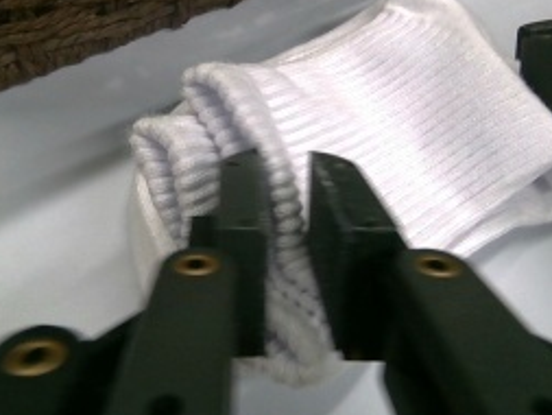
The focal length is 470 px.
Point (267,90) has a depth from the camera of 4.4 in.
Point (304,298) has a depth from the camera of 3.8 in.
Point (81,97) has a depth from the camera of 5.5 in.
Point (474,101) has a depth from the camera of 5.3 in.
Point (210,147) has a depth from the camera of 4.2 in.
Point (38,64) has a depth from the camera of 5.2 in.
